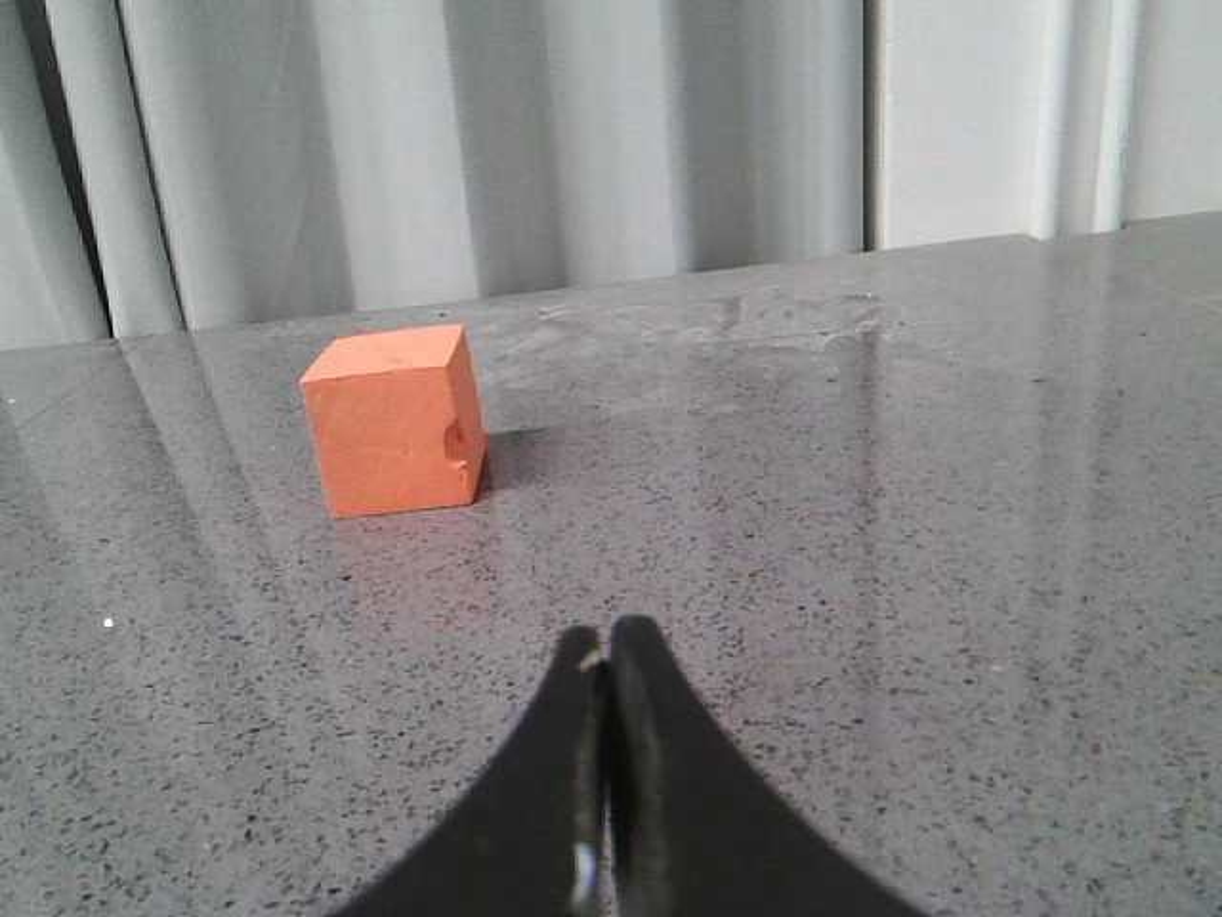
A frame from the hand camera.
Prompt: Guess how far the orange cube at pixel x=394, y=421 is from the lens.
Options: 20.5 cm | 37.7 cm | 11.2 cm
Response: 37.7 cm

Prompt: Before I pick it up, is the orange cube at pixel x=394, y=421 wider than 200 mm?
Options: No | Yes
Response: No

